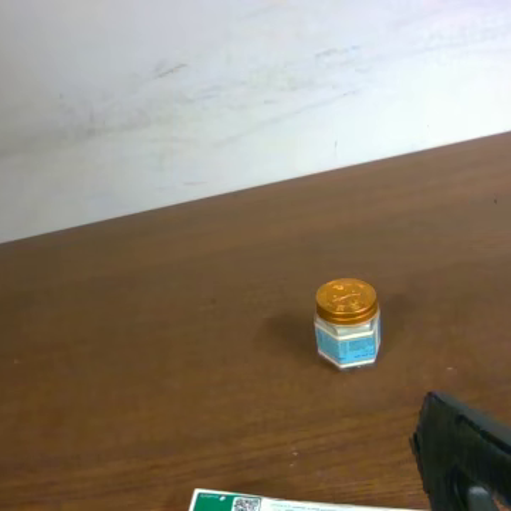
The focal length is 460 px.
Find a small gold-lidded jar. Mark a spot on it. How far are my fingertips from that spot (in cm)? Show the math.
Where the fingertips would meet: at (192, 420), depth ~ 9.5 cm
Small gold-lidded jar: at (348, 325), depth ~ 29.7 cm
Ahead = object depth - fingertip depth = 29.7 - 9.5 = 20.2 cm
Right of the fingertips ~ 9.8 cm
Down from the fingertips ~ 1.1 cm
Total distance = sqrt(ahead**2 + right**2 + down**2) = sqrt(20.2**2 + 9.8**2 + 1.1**2) = 22.5 cm
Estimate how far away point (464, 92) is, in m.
0.567
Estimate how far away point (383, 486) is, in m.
0.245
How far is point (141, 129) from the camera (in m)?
0.585
